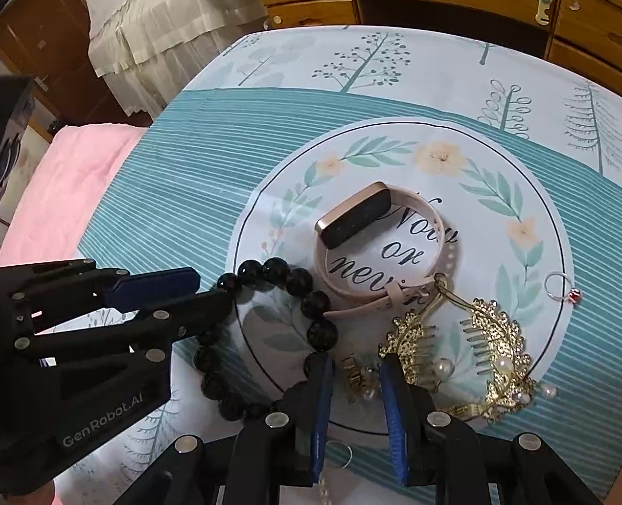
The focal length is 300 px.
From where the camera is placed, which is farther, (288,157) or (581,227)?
(288,157)

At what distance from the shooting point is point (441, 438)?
0.063 meters

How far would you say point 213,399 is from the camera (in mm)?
147

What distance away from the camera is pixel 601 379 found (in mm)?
89

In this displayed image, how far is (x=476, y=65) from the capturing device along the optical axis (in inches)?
8.02

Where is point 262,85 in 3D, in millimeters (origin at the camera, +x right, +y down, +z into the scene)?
(-54, -171, 270)

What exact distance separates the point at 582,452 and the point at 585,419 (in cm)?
1.9

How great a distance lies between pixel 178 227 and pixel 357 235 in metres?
0.140

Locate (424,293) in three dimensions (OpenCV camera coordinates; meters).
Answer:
(0.055, 0.019, 0.136)

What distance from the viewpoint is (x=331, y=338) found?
0.461ft

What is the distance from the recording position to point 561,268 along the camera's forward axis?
0.121 m

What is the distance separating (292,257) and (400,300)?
0.068m

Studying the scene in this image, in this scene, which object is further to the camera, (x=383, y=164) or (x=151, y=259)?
(x=151, y=259)

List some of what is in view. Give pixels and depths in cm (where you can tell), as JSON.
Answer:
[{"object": "gold hair comb", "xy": [483, 349], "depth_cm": 12.0}, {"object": "thin ring", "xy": [560, 286]}, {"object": "pink smartwatch", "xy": [380, 241], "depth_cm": 16.1}, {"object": "black bead bracelet", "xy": [315, 303]}]

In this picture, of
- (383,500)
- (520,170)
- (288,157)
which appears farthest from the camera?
(288,157)

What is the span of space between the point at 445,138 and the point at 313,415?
183mm

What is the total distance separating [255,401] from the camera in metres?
0.147

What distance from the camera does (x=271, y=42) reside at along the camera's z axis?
0.322 meters
